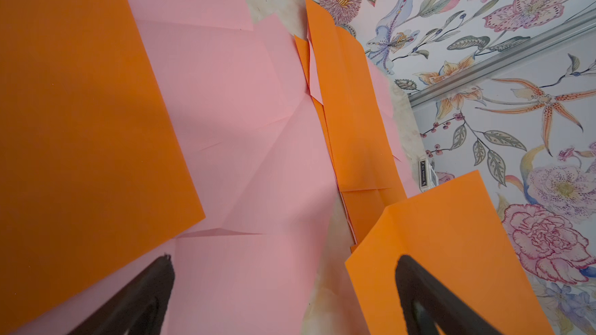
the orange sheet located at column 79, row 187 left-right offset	left: 10 cm
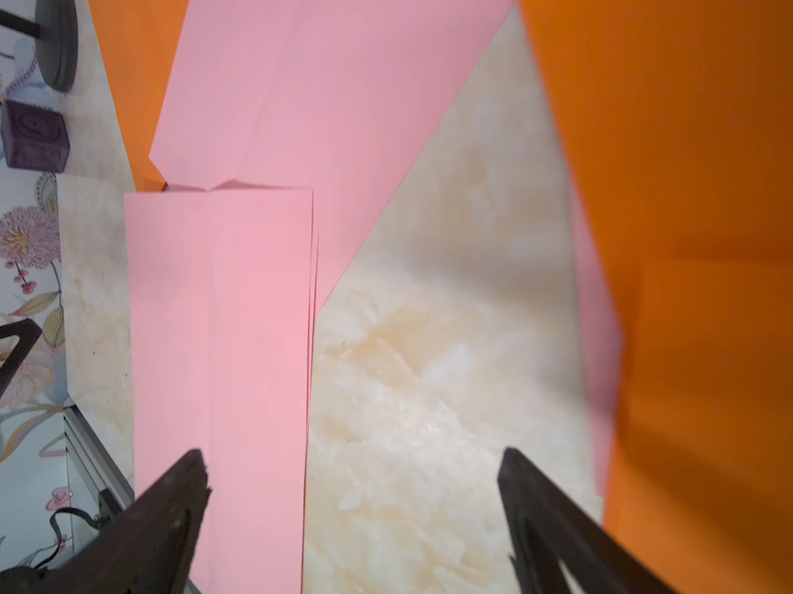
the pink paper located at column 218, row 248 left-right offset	left: 9 cm
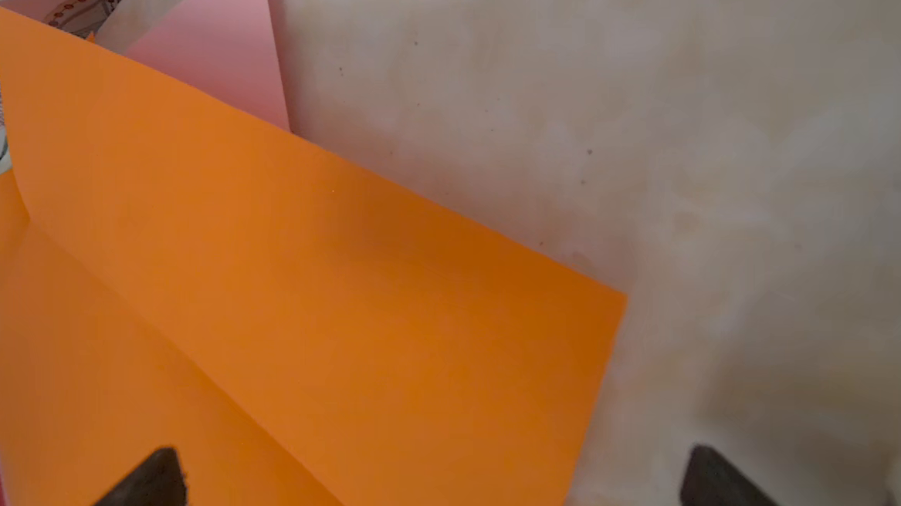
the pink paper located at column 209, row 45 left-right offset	left: 9 cm
